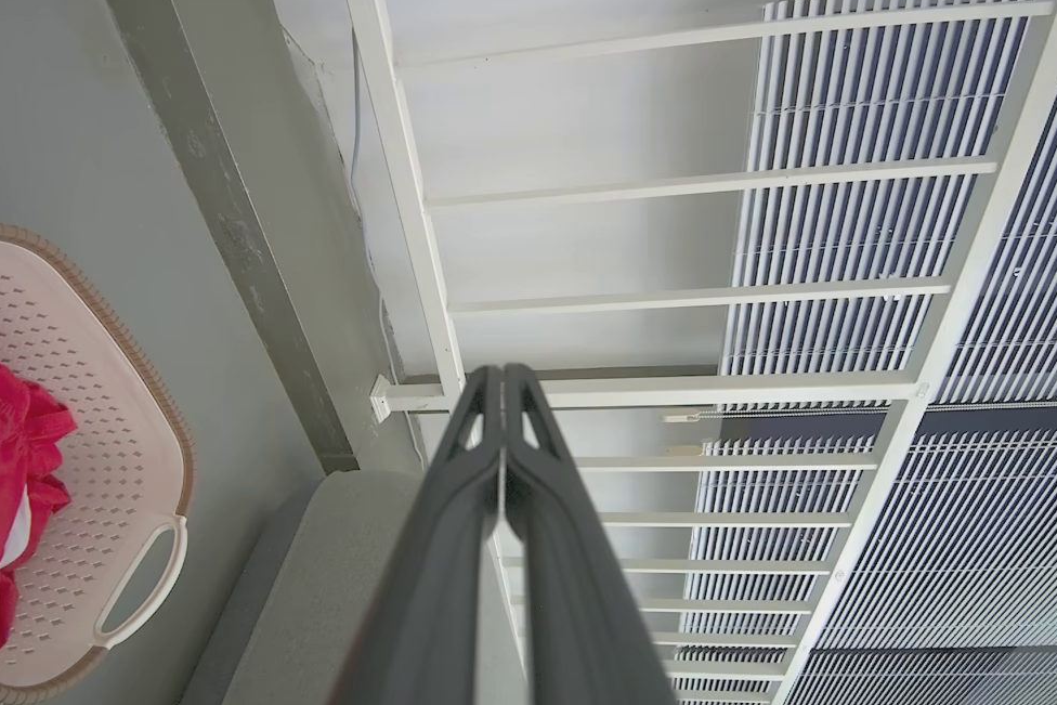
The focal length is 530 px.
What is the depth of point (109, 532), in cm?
43.3
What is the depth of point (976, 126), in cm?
66.5
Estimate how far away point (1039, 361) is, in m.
0.919
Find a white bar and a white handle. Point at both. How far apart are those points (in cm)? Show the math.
White bar: pixel (976, 165), depth ≈ 65.8 cm
White handle: pixel (105, 638), depth ≈ 36.4 cm
Difference across the image ≈ 101.9 cm
Depth difference = 65.8 - 36.4 = 29.4 cm
Distance = √(difference across the image² + depth difference²) = √(101.9² + 29.4²) = 106.1 cm
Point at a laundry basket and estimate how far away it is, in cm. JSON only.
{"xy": [33, 316], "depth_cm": 37.5}
